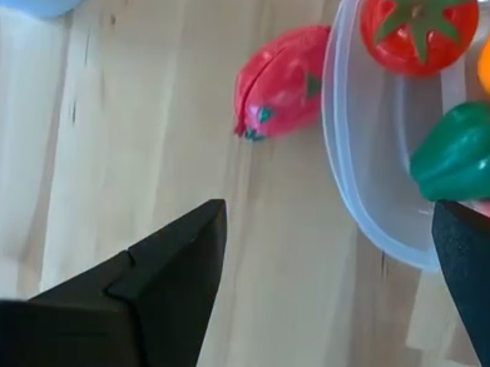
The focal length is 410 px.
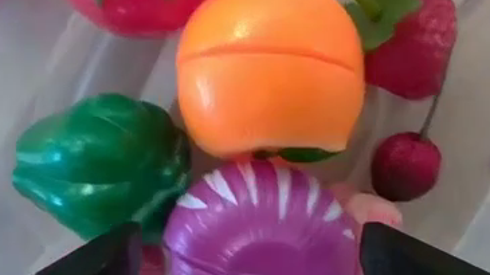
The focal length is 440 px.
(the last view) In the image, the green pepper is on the left.
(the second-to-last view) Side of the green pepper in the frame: right.
